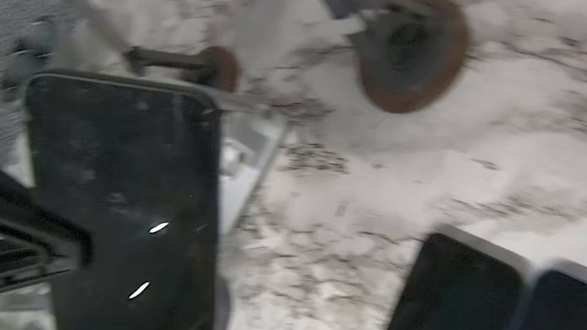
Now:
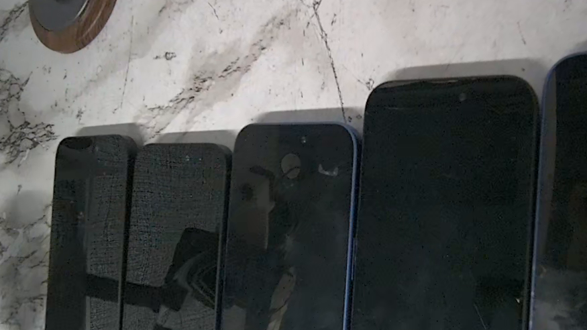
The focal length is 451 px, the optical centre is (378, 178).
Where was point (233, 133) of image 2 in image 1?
[536, 267]
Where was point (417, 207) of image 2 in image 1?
out of view
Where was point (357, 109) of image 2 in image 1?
out of view
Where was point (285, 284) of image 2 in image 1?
out of view
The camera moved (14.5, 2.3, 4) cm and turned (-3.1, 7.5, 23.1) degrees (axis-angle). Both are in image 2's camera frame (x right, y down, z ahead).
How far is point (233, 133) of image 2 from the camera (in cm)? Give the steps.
Same point in image 1: (536, 267)
Lens distortion: small
With the camera's turn undone = (536, 267) rotated by (3.1, -7.5, -23.1) degrees = (489, 185)
Shift in x = 489 - 233 = 256 px
Pixels from centre = 489 - 378 = 111 px
Depth = (focal length * move right - pixels from centre * move ahead) / shift = (451 * 14.5 - 111 * 4) / 256 = (6539.5 - 444) / 256 = 6095.5 / 256 = 23.8 cm
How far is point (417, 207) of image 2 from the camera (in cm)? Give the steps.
Same point in image 1: out of view, so can't triangulate
Estimated depth ~ 18.0 cm
